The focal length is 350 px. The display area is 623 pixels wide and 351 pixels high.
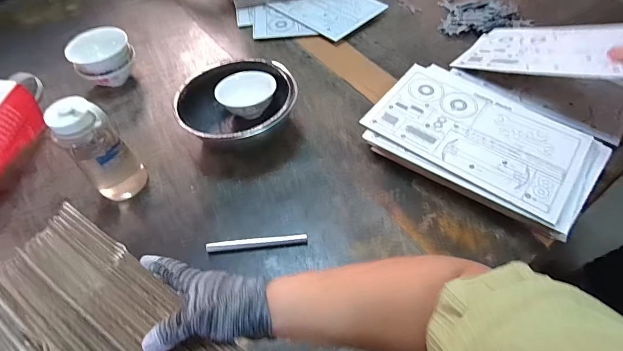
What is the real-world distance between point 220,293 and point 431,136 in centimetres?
51.2

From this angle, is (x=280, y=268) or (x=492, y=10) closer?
(x=280, y=268)

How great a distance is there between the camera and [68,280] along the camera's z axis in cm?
35.8

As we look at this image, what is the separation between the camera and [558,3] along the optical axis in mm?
1092

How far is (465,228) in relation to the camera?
2.046ft

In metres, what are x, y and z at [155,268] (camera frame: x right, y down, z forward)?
(-0.163, 0.097, 0.363)

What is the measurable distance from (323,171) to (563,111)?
0.591 metres

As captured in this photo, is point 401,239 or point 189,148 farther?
point 189,148

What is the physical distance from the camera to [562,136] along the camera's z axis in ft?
2.175

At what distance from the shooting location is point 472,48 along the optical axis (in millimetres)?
912

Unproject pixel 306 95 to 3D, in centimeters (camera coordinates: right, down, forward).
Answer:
(-1.2, -19.3, 84.2)

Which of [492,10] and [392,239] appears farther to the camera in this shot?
[492,10]

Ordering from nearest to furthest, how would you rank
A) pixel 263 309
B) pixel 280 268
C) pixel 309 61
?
1. pixel 263 309
2. pixel 280 268
3. pixel 309 61

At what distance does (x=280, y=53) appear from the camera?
36.37 inches

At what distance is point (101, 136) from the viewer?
23.80 inches

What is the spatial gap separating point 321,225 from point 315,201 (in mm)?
52

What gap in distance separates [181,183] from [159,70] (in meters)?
0.386

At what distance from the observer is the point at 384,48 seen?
946 millimetres

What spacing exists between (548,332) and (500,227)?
0.426 meters

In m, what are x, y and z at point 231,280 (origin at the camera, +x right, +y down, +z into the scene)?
(-0.076, 0.099, 0.330)

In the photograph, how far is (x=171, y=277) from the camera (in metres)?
0.352

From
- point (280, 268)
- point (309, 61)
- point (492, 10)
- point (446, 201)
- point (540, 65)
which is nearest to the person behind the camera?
point (280, 268)

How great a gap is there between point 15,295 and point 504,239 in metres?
0.686
